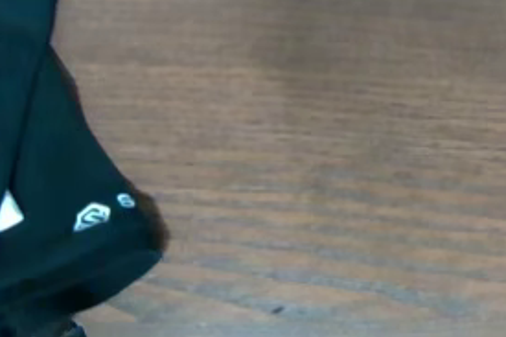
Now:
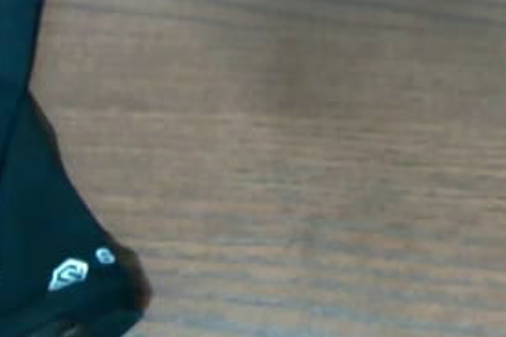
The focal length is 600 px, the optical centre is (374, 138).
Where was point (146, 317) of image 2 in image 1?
[164, 259]
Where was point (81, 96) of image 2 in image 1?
[101, 51]
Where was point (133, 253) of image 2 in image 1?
[151, 198]
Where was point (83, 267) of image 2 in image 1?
[105, 211]
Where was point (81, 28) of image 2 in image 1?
out of view
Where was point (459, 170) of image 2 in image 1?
[462, 123]
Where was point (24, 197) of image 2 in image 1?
[49, 145]
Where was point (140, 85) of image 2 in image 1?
[157, 41]
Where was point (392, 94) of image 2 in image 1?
[398, 51]
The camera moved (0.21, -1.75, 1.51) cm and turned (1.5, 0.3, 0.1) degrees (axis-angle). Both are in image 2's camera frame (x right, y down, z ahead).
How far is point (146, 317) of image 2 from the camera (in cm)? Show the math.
Match in image 1: (164, 259)
Lens distortion: small
Corrected for the turn = (164, 259) rotated by (-1.5, -0.3, -0.1) degrees = (159, 276)
Parallax in y = 276 - 317 = -41 px
Pixels from centre = 276 - 138 = 138 px
Depth = (focal length * move down - pixels from centre * move ahead) / parallax = (600 * (-1.75) - 138 * 1.51) / (-41) = (-1050 - 208.38) / (-41) = -1258.38 / (-41) = 30.7 cm
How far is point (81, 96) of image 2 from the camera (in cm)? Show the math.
Match in image 1: (101, 51)
Lens distortion: small
Corrected for the turn = (101, 51) rotated by (-1.5, -0.3, -0.1) degrees = (98, 67)
Parallax in y = 67 - 96 = -29 px
Pixels from centre = 67 - 138 = -71 px
Depth = (focal length * move down - pixels from centre * move ahead) / parallax = (600 * (-1.75) - (-71) * 1.51) / (-29) = (-1050 - (-107.21)) / (-29) = -942.79 / (-29) = 32.5 cm
